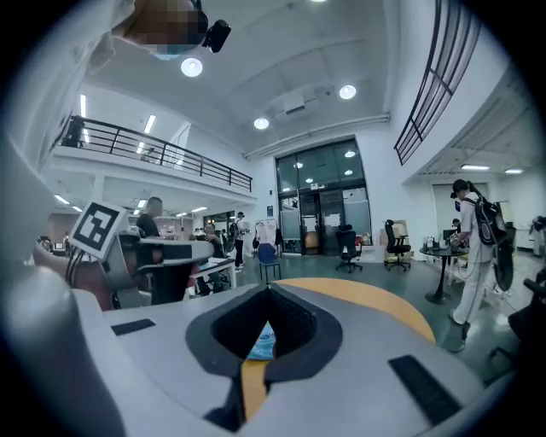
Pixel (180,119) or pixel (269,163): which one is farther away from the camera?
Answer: pixel (269,163)
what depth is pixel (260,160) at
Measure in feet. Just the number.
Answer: 18.2
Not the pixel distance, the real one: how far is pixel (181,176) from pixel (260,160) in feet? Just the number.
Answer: 11.8
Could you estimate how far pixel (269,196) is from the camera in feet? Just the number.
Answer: 17.4
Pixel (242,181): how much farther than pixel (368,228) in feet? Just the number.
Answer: 4.9
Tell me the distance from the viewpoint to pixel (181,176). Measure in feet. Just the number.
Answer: 9.4
